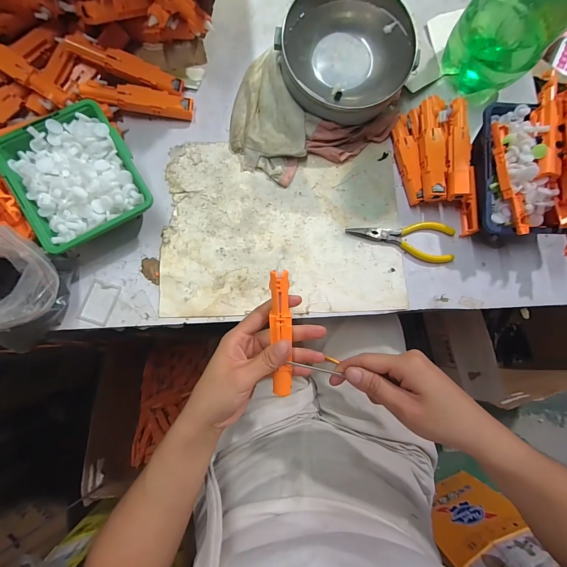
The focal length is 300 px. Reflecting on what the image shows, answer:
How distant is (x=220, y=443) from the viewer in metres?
0.415

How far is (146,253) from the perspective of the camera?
13.37 inches

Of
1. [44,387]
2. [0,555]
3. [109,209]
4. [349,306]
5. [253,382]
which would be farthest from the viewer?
[44,387]

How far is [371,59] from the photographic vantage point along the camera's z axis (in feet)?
1.160

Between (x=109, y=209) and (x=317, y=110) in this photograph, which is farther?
(x=317, y=110)

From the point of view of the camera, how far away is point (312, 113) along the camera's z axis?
351mm

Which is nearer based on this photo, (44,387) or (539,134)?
(539,134)

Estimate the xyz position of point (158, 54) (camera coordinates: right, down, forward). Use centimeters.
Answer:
(-14.5, -26.6, 35.4)

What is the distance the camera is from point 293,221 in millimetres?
359

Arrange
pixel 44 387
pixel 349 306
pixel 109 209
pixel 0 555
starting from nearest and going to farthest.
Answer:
1. pixel 109 209
2. pixel 349 306
3. pixel 0 555
4. pixel 44 387

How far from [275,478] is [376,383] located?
185 millimetres

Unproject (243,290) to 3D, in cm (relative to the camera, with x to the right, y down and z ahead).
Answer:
(-4.5, 0.8, 34.1)

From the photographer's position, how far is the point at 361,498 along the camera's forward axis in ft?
1.044

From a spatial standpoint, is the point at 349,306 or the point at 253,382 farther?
the point at 349,306

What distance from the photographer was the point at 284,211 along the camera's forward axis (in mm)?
361

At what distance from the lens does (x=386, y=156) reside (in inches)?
14.93

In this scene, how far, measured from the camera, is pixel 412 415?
0.238 m

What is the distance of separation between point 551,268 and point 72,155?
21.32 inches

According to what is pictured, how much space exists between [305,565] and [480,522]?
0.749 m

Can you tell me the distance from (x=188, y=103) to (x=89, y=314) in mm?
263

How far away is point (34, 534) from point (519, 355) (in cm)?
142.4

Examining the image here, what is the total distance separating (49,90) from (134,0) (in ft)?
0.428

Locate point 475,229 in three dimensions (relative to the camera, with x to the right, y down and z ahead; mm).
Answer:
(220, -61, 349)
